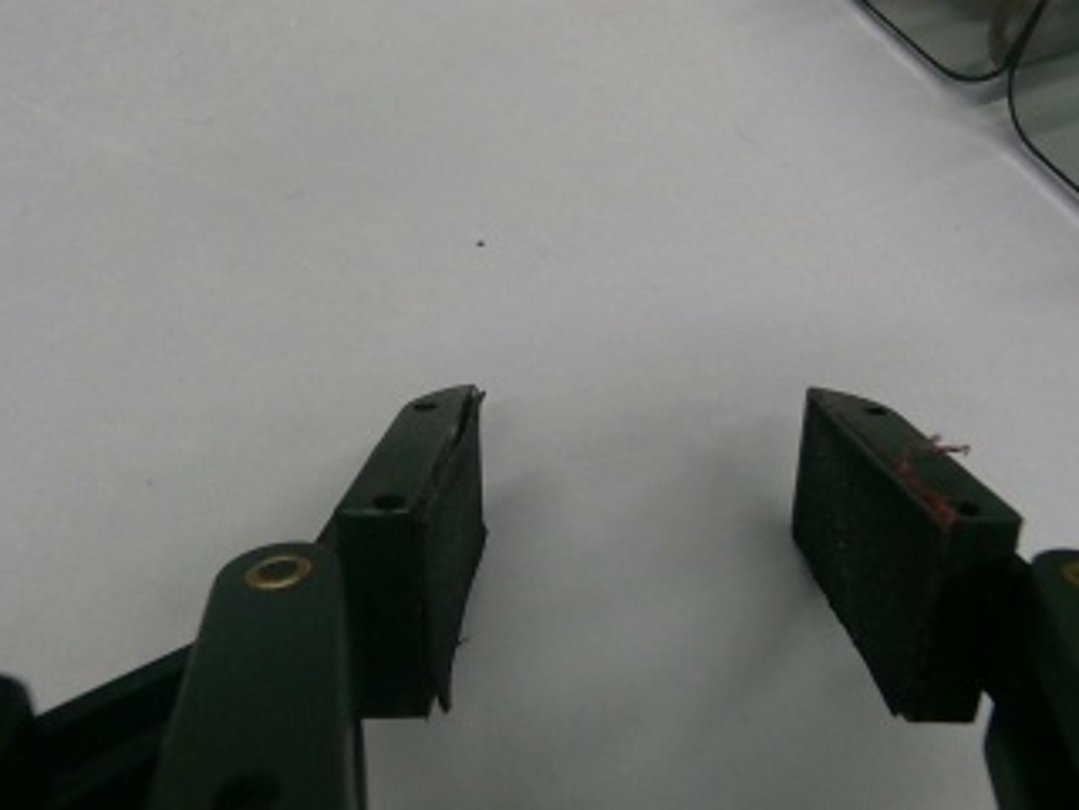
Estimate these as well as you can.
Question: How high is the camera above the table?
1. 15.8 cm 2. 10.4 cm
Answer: 2

